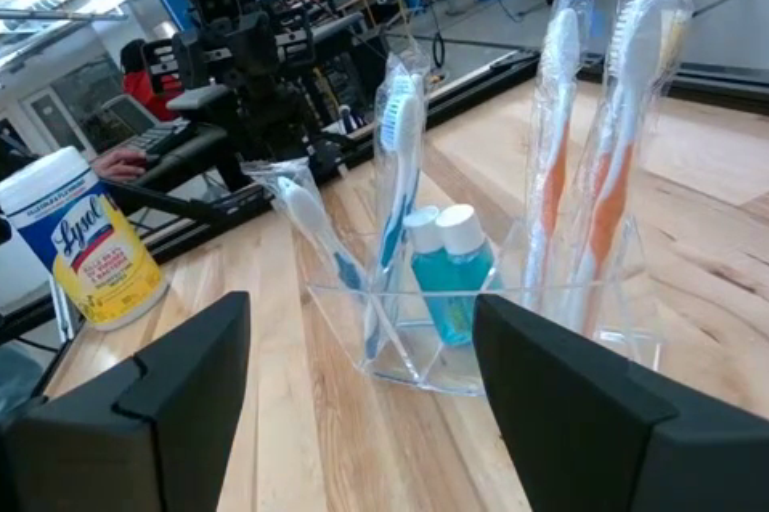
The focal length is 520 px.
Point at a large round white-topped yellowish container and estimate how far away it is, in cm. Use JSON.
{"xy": [65, 215], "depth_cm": 58.1}
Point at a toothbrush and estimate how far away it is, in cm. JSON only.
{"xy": [561, 53], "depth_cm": 24.8}
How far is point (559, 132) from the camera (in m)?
0.251
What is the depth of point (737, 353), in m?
0.250
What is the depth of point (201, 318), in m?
0.092
